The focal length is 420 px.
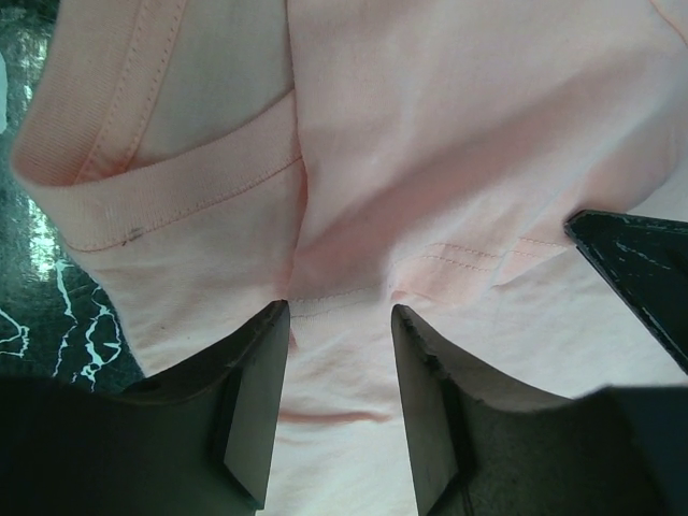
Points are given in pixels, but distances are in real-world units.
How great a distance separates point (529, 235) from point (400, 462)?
0.537 feet

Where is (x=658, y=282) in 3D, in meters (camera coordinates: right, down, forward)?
(0.120, 0.008, 0.159)

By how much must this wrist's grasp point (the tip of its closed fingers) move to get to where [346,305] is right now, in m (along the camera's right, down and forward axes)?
(0.002, -0.003, 0.011)

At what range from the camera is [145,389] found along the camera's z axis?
72mm

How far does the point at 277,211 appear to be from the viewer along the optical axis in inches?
5.94

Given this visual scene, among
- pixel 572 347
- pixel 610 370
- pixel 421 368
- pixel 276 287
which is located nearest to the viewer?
pixel 421 368

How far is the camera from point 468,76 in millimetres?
150

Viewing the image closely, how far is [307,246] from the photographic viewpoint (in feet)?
0.509

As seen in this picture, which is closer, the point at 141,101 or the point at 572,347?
the point at 141,101

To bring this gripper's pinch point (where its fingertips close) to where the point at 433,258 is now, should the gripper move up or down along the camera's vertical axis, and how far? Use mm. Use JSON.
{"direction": "up", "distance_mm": 21}

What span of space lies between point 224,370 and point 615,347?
0.950ft

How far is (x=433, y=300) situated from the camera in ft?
0.601

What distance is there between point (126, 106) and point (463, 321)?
0.174 m

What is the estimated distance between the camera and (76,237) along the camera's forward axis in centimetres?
11.4

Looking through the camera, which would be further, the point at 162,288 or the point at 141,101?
the point at 162,288

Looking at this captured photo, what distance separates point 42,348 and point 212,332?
58 mm

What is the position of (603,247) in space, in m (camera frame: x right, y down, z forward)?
(0.106, -0.006, 0.171)

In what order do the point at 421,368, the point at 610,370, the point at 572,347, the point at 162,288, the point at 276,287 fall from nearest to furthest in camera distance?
the point at 421,368 → the point at 162,288 → the point at 276,287 → the point at 572,347 → the point at 610,370

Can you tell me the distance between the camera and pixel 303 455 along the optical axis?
223mm

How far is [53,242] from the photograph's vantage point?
0.430 ft

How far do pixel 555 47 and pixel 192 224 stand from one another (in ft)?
0.486

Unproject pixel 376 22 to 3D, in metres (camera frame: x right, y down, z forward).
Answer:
(0.010, -0.075, 0.131)

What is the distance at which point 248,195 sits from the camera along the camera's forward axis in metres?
0.143

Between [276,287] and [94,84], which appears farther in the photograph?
[276,287]

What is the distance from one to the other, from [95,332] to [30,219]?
0.151 feet

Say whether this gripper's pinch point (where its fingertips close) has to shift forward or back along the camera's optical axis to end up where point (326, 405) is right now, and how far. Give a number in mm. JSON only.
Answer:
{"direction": "forward", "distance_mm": 60}

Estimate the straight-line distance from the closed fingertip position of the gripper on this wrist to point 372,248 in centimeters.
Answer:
2.7
